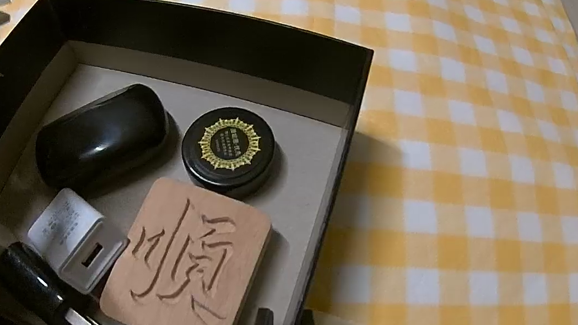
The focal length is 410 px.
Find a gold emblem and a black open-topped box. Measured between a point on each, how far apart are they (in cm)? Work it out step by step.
Gold emblem: at (225, 124), depth ≈ 21.0 cm
Black open-topped box: at (75, 47), depth ≈ 22.5 cm
Difference in the image plane ≈ 12.3 cm
Depth difference = 22.5 − 21.0 = 1.5 cm
Distance = √(difference in the image plane² + depth difference²) = √(12.3² + 1.5²) = 12.4 cm
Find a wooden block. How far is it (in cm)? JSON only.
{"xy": [179, 283], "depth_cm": 17.8}
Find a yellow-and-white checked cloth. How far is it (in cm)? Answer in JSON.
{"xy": [482, 224], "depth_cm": 22.2}
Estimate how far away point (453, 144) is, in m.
0.24
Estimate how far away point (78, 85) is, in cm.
23.5
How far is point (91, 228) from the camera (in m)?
0.17
